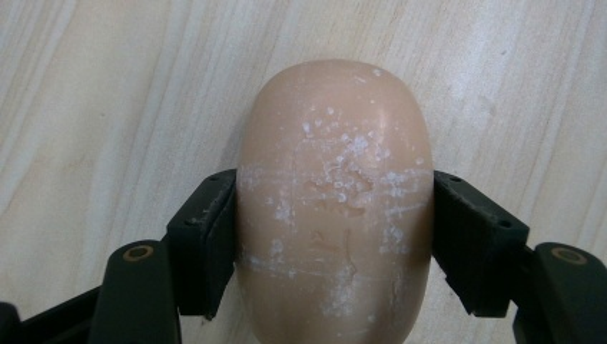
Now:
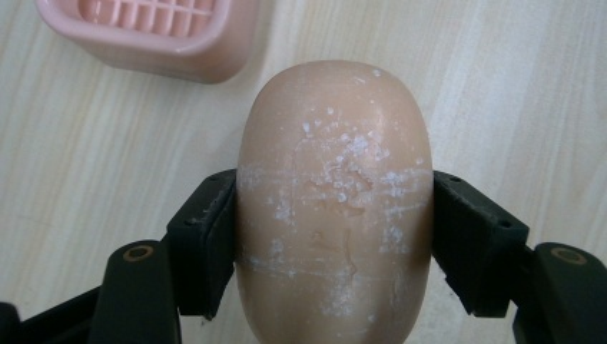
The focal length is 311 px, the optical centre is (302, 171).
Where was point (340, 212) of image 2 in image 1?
moved
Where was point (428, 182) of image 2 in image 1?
on the gripper
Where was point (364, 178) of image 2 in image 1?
moved
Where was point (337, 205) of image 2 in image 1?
moved
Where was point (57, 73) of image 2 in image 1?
out of view
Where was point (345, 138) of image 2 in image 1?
moved
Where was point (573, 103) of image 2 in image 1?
out of view
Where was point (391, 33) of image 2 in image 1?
out of view
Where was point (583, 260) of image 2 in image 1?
on the gripper
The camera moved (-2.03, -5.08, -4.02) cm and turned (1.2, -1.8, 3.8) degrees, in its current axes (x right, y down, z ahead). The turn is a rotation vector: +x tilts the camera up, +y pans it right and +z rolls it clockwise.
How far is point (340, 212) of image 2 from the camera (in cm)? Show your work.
Match in image 1: it moved, so can't triangulate
Estimated depth ~ 7.2 cm
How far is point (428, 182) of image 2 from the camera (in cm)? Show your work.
Match in image 1: it moves with the camera, so can't triangulate
Estimated depth ~ 8.3 cm
